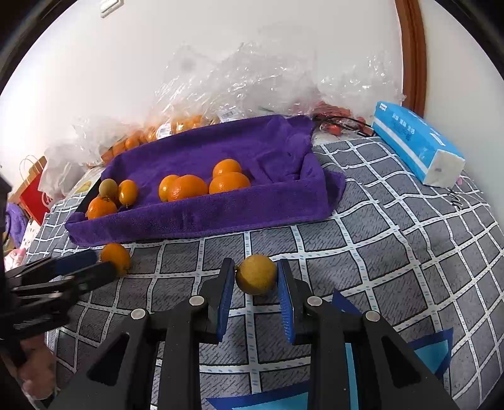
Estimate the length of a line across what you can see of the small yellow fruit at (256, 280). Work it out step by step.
Real span ≈ 2.5 cm
Edge pixels: (256, 254), (256, 295)
Span in the image = 295 - 254 = 41 px
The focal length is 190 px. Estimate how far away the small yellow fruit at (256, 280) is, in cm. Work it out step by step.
Distance = focal length * real span / span in the image = 190 * 2.5 / 41 = 11.6 cm
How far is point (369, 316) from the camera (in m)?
0.061
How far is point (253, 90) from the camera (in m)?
0.296
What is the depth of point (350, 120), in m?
0.300
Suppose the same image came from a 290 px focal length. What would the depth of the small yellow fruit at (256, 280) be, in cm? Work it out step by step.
Distance = focal length * real span / span in the image = 290 * 2.5 / 41 = 17.7 cm
